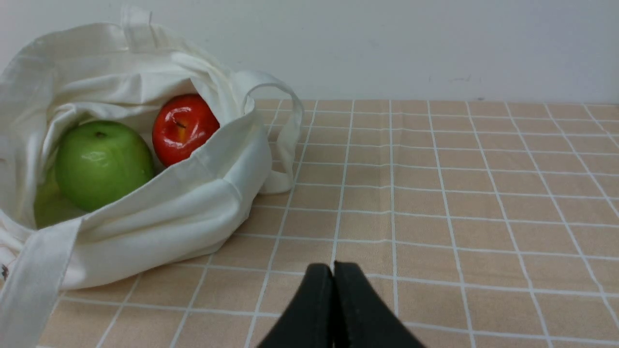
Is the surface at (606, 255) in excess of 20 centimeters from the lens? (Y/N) Y
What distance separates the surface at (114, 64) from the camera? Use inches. 14.5 inches
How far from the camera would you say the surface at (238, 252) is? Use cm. 35.0 centimeters
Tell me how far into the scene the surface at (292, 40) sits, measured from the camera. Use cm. 53.6 centimeters
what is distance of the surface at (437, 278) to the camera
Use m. 0.324 meters
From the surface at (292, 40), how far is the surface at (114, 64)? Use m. 0.231 meters
